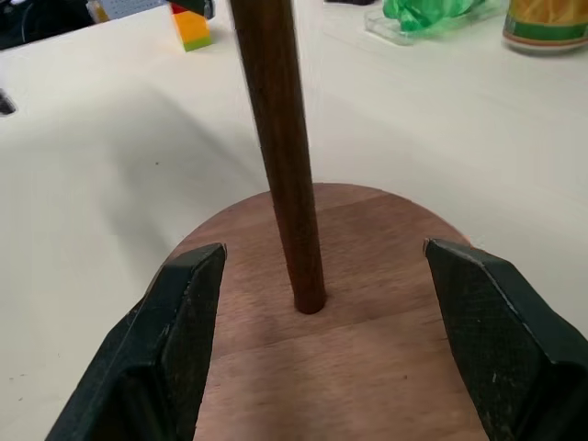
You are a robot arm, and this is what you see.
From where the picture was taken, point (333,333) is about 12.7 cm away.
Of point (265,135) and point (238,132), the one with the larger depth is point (238,132).
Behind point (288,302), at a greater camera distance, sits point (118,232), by 7.8 cm.
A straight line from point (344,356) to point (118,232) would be 15.9 cm long.
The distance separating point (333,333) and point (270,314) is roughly 2.5 cm.
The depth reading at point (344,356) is 12.2 cm.
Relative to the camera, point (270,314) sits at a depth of 13.6 cm.
